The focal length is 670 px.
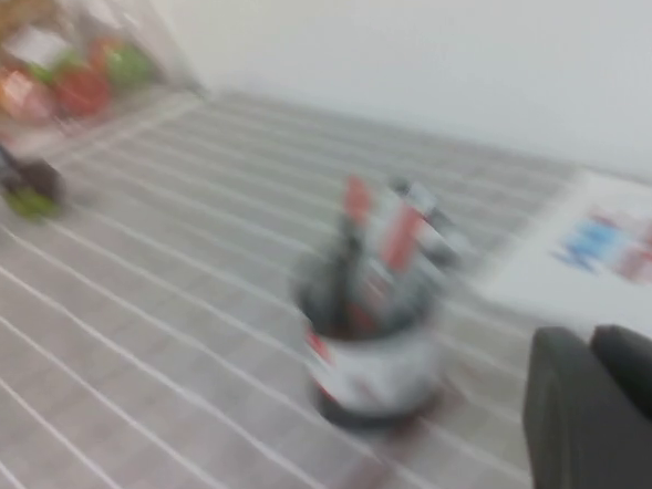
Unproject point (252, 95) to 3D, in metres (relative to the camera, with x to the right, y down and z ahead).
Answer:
(-0.119, -0.243, 1.096)

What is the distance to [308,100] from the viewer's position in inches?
39.50

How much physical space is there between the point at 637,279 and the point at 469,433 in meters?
0.224

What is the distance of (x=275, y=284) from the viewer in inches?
24.19

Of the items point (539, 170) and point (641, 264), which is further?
point (539, 170)

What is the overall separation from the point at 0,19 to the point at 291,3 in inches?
22.49

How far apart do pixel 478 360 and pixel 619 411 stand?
1.440 feet

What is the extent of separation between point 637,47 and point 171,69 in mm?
812

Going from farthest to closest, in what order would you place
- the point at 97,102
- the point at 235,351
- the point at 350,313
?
the point at 97,102, the point at 235,351, the point at 350,313

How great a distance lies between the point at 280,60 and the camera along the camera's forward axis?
100.4 cm

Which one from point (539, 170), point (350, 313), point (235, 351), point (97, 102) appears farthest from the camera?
point (97, 102)

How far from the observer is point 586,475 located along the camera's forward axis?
0.165 feet

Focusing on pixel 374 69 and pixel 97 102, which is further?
pixel 97 102

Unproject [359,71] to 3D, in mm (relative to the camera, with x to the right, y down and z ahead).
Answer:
(45, -234, 906)

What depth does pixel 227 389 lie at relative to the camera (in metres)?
0.502

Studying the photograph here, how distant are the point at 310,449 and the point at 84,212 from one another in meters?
0.484

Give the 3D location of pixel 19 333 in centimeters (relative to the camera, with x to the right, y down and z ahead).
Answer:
(-27.3, 8.0, 60.0)

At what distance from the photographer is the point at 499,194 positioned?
2.335 feet

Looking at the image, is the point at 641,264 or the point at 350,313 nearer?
the point at 350,313

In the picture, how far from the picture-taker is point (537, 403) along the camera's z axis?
0.363 ft

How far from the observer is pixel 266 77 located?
1.050m

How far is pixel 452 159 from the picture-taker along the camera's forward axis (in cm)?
79.8

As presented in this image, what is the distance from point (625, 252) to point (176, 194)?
49.8 centimetres
